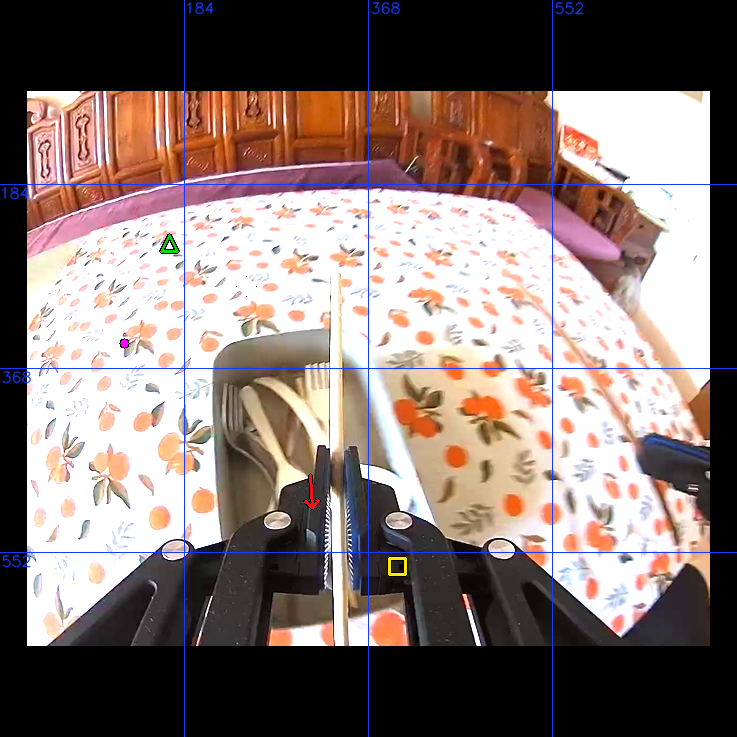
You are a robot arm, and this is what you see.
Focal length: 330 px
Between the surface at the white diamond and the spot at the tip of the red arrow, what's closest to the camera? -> spot at the tip of the red arrow
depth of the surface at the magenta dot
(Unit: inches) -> 11.7
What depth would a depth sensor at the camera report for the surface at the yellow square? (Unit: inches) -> 2.7
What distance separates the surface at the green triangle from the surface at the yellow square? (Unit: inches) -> 21.5
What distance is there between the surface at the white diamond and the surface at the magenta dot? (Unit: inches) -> 6.5
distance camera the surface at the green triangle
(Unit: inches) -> 17.0
